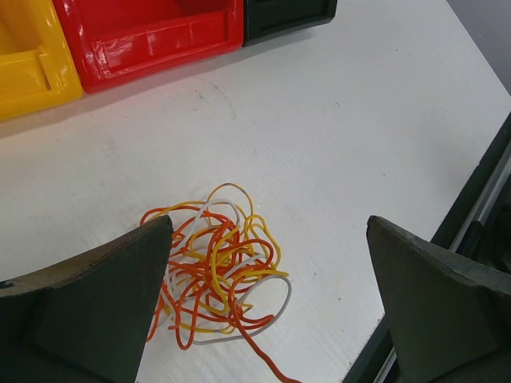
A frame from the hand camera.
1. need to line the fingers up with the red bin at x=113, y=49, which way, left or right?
left
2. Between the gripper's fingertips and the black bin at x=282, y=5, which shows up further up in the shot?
the black bin at x=282, y=5
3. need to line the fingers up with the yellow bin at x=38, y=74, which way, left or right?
left
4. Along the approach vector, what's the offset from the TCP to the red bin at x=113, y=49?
9.4 cm
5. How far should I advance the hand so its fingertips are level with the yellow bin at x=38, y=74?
6.6 cm
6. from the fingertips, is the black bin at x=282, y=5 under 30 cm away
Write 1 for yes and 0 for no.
1
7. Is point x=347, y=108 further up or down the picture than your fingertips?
up
